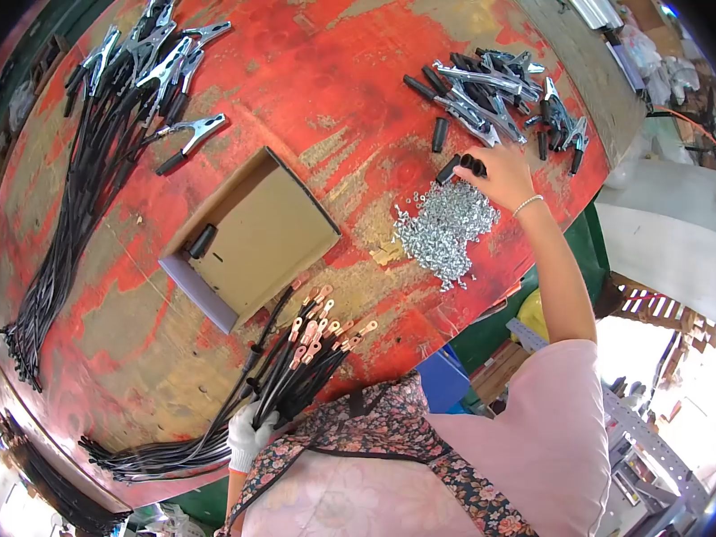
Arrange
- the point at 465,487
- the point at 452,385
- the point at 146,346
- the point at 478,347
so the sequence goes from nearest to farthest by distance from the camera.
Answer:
1. the point at 465,487
2. the point at 146,346
3. the point at 452,385
4. the point at 478,347

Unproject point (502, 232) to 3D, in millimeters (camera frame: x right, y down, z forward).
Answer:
(283, -74, 484)

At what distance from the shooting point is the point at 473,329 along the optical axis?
1367 mm

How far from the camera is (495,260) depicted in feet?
1.62

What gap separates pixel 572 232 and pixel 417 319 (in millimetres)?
1452

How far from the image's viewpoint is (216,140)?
0.36 meters

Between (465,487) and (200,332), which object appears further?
(200,332)

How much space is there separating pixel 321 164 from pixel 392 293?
24.7 cm

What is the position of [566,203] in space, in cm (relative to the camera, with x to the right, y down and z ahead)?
(48.5, -15.9, 49.0)

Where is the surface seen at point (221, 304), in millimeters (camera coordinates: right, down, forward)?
(-230, 58, 419)

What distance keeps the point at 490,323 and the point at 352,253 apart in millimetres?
1263

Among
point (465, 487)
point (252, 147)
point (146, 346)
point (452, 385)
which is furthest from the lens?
point (452, 385)

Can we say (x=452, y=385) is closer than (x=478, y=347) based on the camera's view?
Yes

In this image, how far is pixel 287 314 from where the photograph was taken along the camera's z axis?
45.8 centimetres

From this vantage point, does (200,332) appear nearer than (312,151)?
No

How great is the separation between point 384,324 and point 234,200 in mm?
337

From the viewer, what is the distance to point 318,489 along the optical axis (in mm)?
181

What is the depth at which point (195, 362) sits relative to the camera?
0.45m

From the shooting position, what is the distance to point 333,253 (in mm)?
445

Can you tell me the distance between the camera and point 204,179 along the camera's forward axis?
377 mm

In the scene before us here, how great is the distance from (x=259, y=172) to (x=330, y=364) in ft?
1.15

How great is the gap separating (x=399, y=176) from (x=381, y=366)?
0.35 metres

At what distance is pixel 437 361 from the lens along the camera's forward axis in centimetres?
77.7
